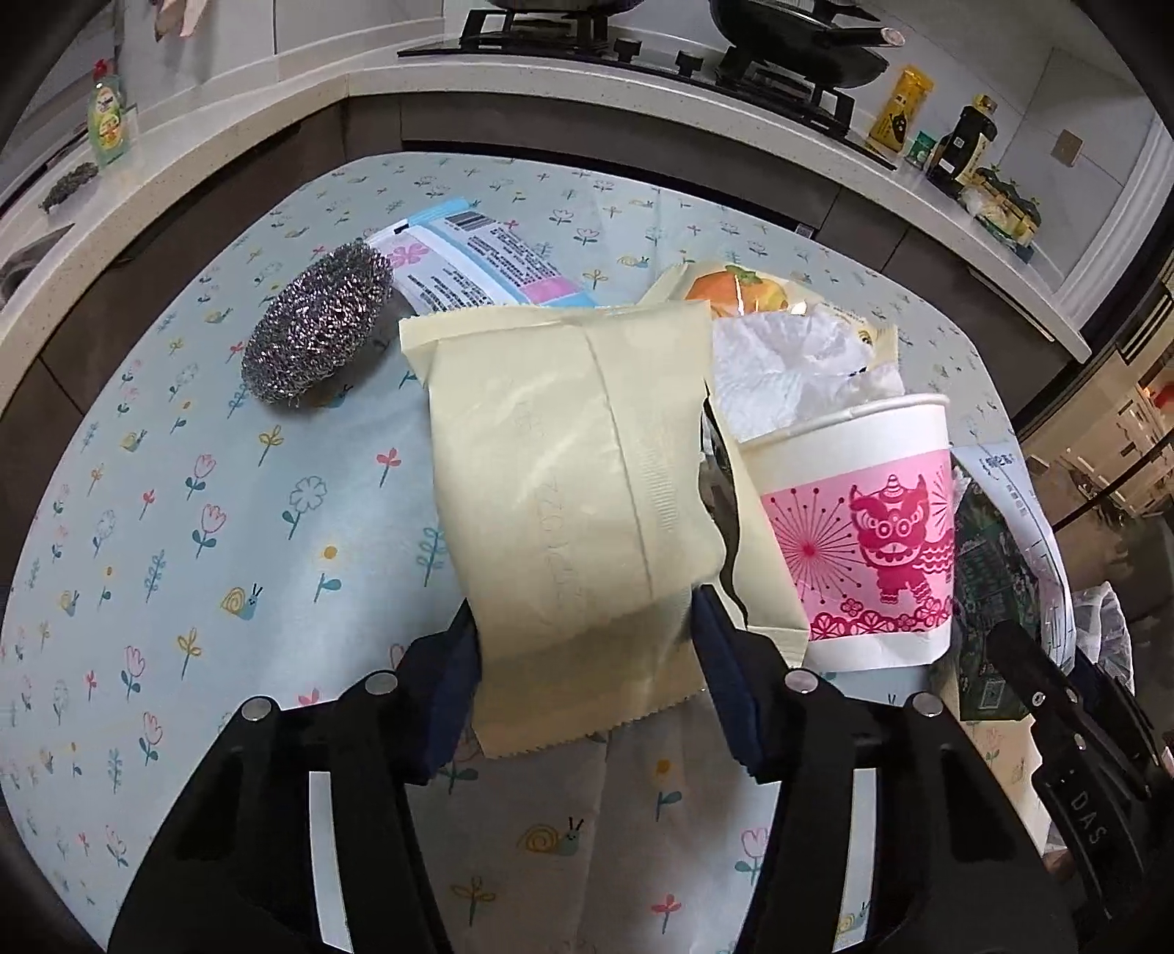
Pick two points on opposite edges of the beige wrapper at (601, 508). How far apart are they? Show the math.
Actual size ≈ 6.5 cm
Edges: (446, 538), (697, 491)
Size in the image = sqrt((697 - 446)^2 + (538 - 491)^2) = 255 px
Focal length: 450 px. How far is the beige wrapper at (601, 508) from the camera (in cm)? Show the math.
Depth = focal length * actual size / size in the image = 450 * 6.5 / 255 = 11.5 cm
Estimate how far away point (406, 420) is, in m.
0.18
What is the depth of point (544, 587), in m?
0.11
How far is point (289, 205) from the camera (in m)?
0.28
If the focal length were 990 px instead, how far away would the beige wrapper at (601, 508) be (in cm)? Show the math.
Depth = focal length * actual size / size in the image = 990 * 6.5 / 255 = 25.2 cm
